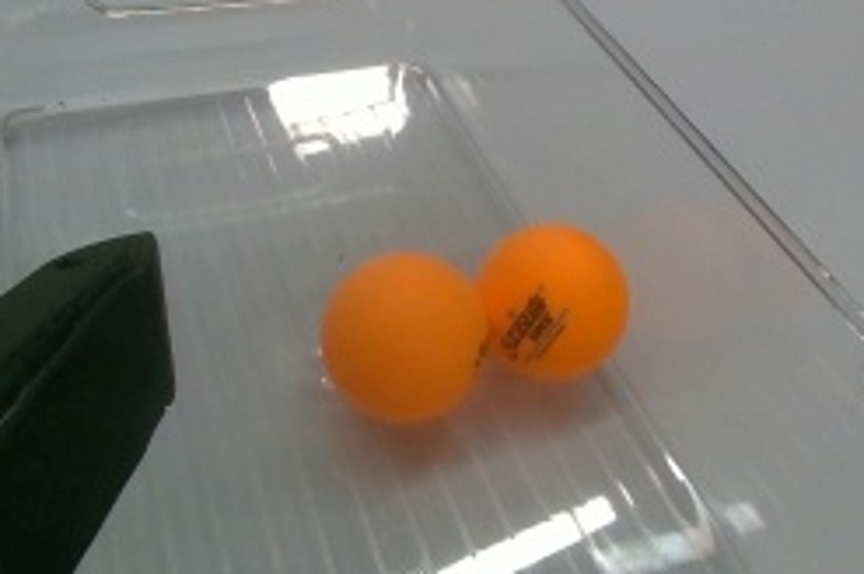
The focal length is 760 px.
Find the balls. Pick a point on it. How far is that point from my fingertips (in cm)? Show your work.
Where the fingertips would meet: pixel (509, 264), depth ≈ 11.4 cm
Balls: pixel (473, 320), depth ≈ 17.8 cm
Forward = object depth - fingertip depth = 17.8 - 11.4 = 6.4 cm
Right of the fingertips ≈ -0.3 cm
Down from the fingertips ≈ 1.7 cm
Total distance = √(forward² + right² + down²) = √(6.4² + (-0.3)² + 1.7²) = 6.6 cm
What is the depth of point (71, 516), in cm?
6.9
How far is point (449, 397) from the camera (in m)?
0.176
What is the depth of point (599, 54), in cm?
19.6
